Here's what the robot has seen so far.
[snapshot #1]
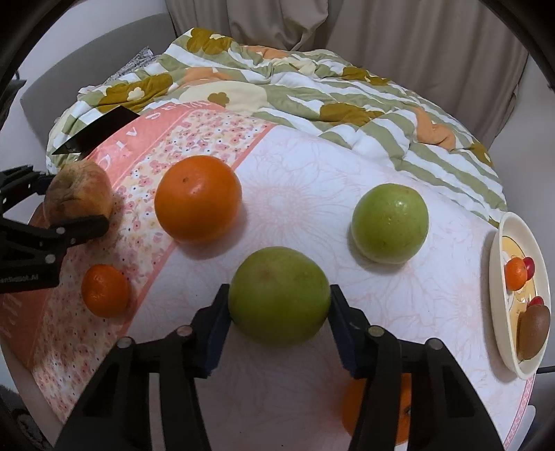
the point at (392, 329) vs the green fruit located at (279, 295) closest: the green fruit located at (279, 295)
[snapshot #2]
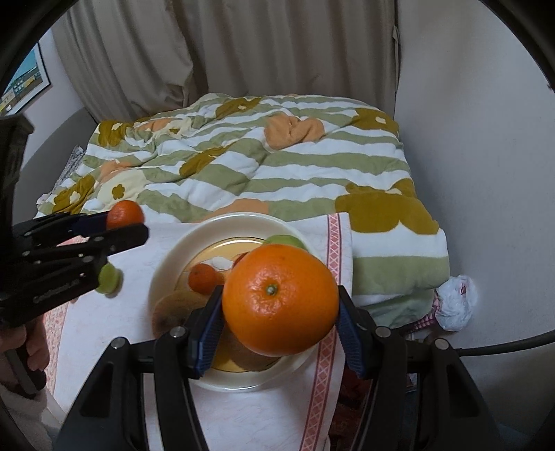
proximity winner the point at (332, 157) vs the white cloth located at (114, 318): the white cloth located at (114, 318)
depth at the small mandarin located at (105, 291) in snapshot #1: 10cm
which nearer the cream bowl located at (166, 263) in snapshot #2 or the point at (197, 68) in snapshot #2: the cream bowl located at (166, 263) in snapshot #2
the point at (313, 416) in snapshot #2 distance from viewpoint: 15cm
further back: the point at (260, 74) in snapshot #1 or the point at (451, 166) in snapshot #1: the point at (260, 74) in snapshot #1
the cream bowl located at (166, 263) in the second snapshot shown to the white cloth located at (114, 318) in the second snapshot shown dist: 14cm
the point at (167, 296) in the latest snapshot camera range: 18cm
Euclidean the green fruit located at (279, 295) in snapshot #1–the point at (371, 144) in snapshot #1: 45cm
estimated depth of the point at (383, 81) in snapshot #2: 82cm
